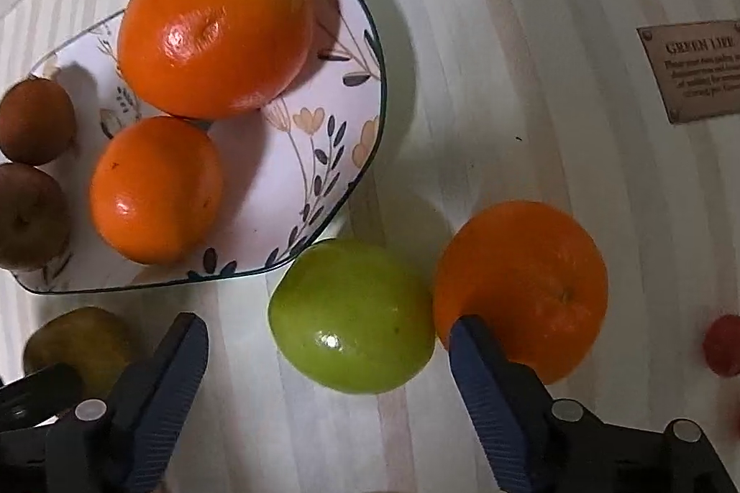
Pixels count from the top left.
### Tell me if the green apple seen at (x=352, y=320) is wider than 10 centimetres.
No

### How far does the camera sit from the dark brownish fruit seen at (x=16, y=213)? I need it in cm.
The dark brownish fruit seen at (x=16, y=213) sits about 19.0 centimetres away.

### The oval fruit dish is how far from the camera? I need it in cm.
Somewhere near 19.0 centimetres.

